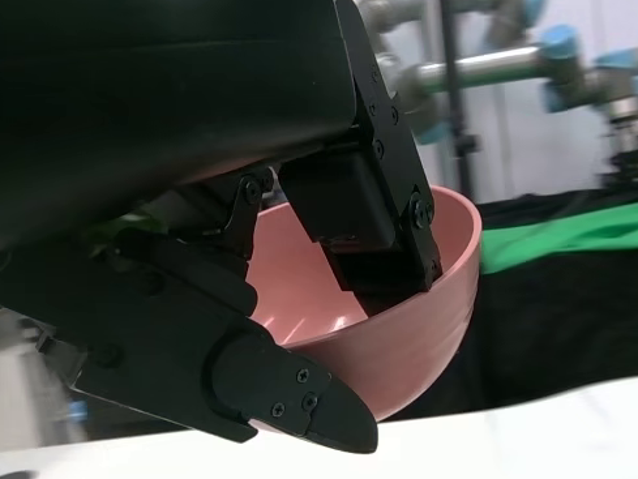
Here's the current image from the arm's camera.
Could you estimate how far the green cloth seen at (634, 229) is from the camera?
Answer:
664 millimetres
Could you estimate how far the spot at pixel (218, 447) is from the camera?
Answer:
479 millimetres
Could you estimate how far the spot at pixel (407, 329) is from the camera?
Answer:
131 millimetres
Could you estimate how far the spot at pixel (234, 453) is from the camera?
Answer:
463 millimetres
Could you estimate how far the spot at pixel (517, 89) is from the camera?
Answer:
1560 millimetres
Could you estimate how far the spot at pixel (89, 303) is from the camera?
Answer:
85 millimetres
